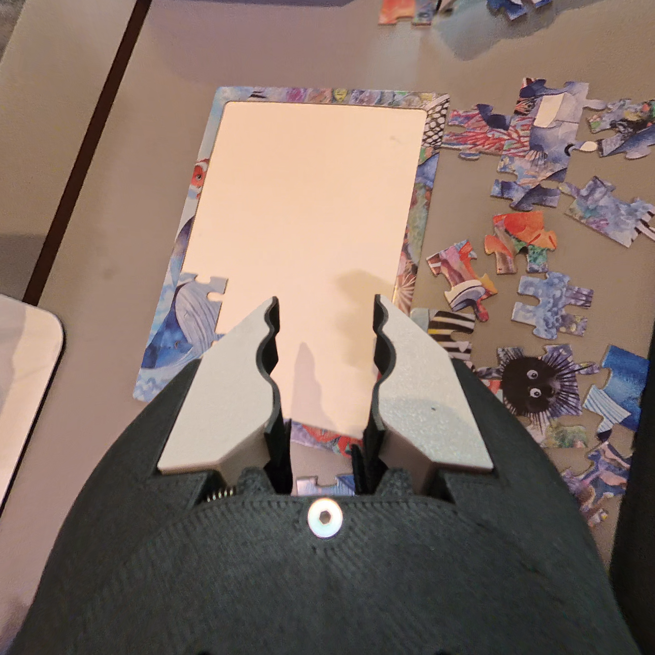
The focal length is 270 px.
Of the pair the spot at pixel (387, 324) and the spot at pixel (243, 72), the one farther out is the spot at pixel (243, 72).
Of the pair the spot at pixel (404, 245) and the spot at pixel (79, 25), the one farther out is the spot at pixel (79, 25).
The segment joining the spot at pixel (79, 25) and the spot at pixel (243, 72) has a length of 222 millimeters.
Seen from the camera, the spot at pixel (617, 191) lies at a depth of 198 millimeters.
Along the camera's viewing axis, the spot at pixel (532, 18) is 225 millimeters out.
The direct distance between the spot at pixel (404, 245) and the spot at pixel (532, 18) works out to 216 millimeters.
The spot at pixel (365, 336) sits 214 millimeters from the camera.
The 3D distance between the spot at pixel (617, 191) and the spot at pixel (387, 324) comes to 228 millimeters.
